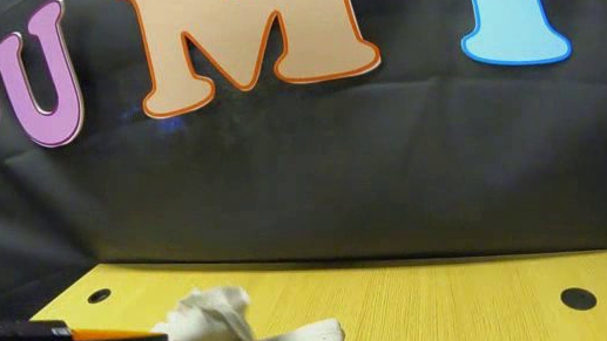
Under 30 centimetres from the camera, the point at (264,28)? No.
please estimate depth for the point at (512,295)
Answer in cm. 45 centimetres.
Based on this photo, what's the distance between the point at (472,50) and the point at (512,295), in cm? 39 centimetres.
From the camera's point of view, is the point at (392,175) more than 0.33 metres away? Yes.
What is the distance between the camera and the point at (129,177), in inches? 25 inches.
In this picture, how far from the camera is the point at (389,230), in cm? 57 centimetres.
